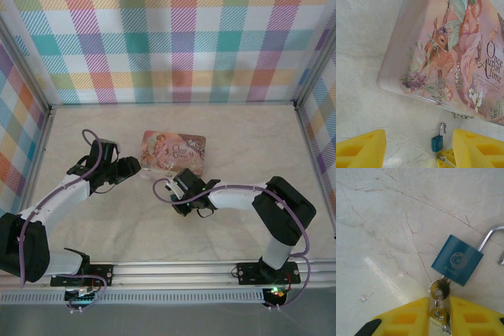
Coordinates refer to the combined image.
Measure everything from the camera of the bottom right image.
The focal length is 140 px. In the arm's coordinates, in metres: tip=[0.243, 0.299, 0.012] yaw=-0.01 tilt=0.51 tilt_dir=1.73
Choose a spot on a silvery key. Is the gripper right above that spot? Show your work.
Silvery key: pixel (439, 290)
Where the gripper would land: (439, 304)
Error right in the image ≈ 0.000 m
Error up in the image ≈ 0.009 m
Image right, in the arm's axes = (cos(yaw), sin(yaw)) = (cos(-0.01), sin(-0.01)) = (1.000, -0.010)
Image up, in the arm's axes = (-sin(yaw), cos(yaw)) = (0.010, 1.000)
Move = error right × image right + error up × image up = 0.000 × (1.000, -0.010) + 0.009 × (0.010, 1.000) = (0.000, 0.009) m
Goal = tip + move = (0.243, 0.299) + (0.000, 0.009) = (0.243, 0.308) m
Length of the move = √(0.000² + 0.009²) = 0.009 m
Lined up (within 0.02 m)? 0.009 < 0.02, so yes
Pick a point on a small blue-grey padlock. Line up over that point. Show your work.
Small blue-grey padlock: pixel (458, 259)
Where the gripper would land: (439, 304)
Error right in the image ≈ 0.013 m
Error up in the image ≈ 0.030 m
Image right, in the arm's axes = (cos(yaw), sin(yaw)) = (cos(-0.01), sin(-0.01)) = (1.000, -0.010)
Image up, in the arm's axes = (-sin(yaw), cos(yaw)) = (0.010, 1.000)
Move = error right × image right + error up × image up = 0.013 × (1.000, -0.010) + 0.030 × (0.010, 1.000) = (0.013, 0.030) m
Goal = tip + move = (0.243, 0.299) + (0.013, 0.030) = (0.256, 0.329) m
Length of the move = √(0.013² + 0.030²) = 0.033 m
Already lined up (within 0.02 m)? 0.033 ≥ 0.02, so no
